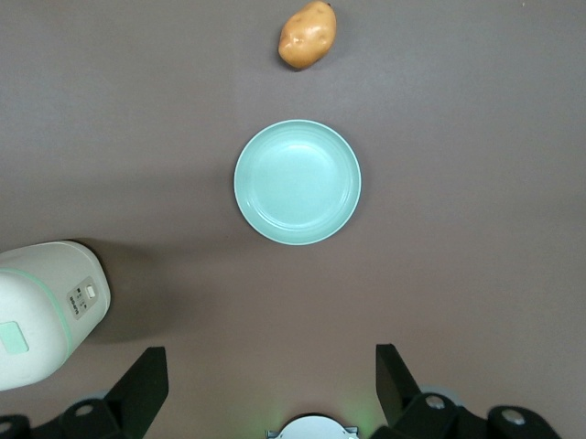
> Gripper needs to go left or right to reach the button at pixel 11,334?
left
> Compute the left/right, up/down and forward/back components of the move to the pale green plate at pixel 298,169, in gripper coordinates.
0.4 inches to the right / 3.2 inches up / 16.5 inches forward
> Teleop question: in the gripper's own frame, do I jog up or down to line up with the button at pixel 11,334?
down
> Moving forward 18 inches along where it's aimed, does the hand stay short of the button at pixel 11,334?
no
